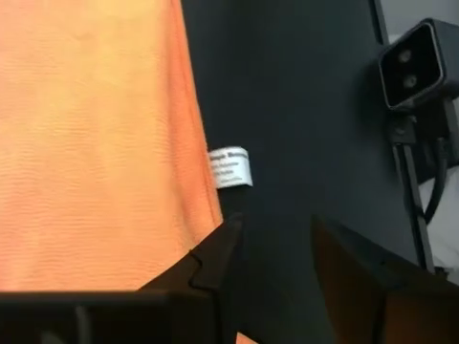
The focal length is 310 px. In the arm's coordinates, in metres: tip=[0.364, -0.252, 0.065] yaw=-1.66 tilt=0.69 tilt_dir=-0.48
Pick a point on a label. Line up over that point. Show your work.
Label: at (229, 169)
Where the gripper would land: (234, 241)
Error right in the picture ≈ -0.005 m
Error up in the picture ≈ 0.040 m
Picture right, in the arm's axes = (cos(yaw), sin(yaw)) = (cos(-1.66), sin(-1.66)) = (-0.089, -0.996)
Picture up, in the arm's axes = (-sin(yaw), cos(yaw)) = (0.996, -0.089)
Move = error right × picture right + error up × picture up = -0.005 × (-0.089, -0.996) + 0.040 × (0.996, -0.089) = (0.040, 0.001) m
Target = tip + move = (0.364, -0.252) + (0.040, 0.001) = (0.404, -0.251) m
Length of the move = √(0.040² + 0.001²) = 0.040 m
Lined up already (within 0.02 m)? 0.040 ≥ 0.02, so no
